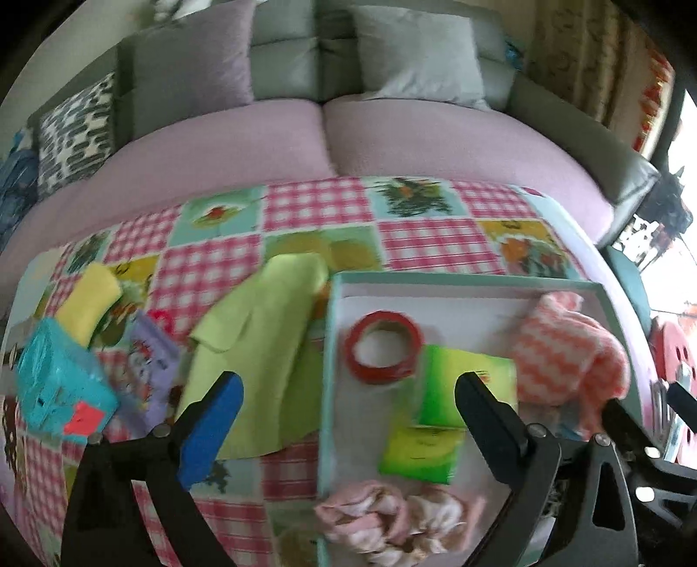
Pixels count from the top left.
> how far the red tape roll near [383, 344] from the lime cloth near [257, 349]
98 mm
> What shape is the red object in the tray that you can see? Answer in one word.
Ring
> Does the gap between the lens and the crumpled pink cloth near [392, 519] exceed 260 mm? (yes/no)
No
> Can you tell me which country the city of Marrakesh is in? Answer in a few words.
It's in Morocco
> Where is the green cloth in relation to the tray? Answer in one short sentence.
The green cloth is lying on the table next to the tray, on its left side.
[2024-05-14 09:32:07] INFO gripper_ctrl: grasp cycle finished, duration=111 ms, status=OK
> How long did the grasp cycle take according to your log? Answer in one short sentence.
The grasp cycle took 111 ms.
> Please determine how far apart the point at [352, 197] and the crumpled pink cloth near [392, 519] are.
310 mm
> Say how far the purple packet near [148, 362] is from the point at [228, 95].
729 mm
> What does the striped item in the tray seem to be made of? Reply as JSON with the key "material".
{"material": "fabric"}
